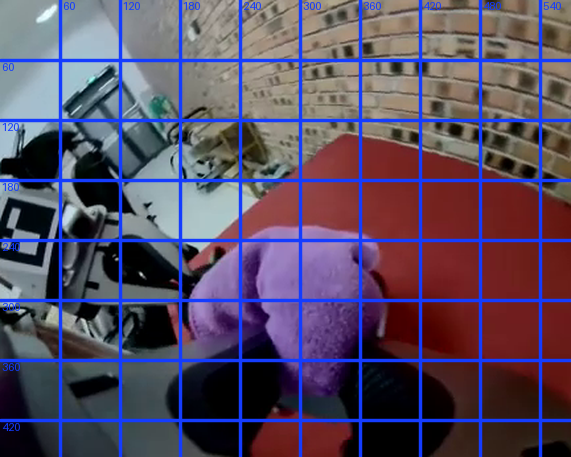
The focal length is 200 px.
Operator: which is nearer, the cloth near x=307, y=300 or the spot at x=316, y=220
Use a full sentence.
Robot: Measured from the camera, the closer of the cloth near x=307, y=300 and the spot at x=316, y=220 is the cloth near x=307, y=300.
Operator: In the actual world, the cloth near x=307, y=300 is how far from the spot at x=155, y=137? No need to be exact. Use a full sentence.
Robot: The Euclidean distance from the cloth near x=307, y=300 to the spot at x=155, y=137 measures 4828 millimetres.
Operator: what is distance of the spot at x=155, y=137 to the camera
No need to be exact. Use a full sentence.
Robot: The photo places the spot at x=155, y=137 at a depth of 3598 millimetres.
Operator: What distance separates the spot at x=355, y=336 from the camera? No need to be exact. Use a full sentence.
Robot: The spot at x=355, y=336 appears at a camera distance of 76 millimetres.
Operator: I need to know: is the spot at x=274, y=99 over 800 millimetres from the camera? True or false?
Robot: true
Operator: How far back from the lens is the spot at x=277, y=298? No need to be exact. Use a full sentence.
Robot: Along the camera's viewing axis, the spot at x=277, y=298 is 87 millimetres out.
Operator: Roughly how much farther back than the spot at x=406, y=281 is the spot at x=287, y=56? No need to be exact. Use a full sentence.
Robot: The difference in camera distance, the spot at x=287, y=56 minus the spot at x=406, y=281, is 530 millimetres.
